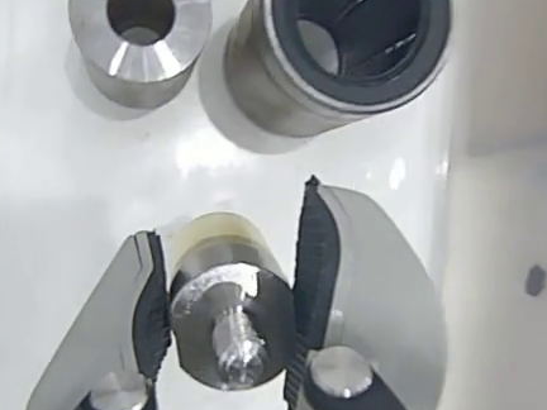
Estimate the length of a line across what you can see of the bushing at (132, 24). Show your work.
Actual size ~ 3.7 cm
Edges: (70, 24), (210, 24)
Size in the image = 210 - 70 = 140 px
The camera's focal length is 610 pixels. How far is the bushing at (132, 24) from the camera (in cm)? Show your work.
Distance from the camera = focal length * actual size / size in the image = 610 * 3.7 / 140 = 16.1 cm
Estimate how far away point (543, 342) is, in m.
0.177
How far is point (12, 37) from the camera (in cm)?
20.1
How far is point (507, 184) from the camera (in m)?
0.200
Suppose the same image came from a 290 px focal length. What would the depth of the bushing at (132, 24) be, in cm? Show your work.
Distance from the camera = focal length * actual size / size in the image = 290 * 3.7 / 140 = 7.7 cm
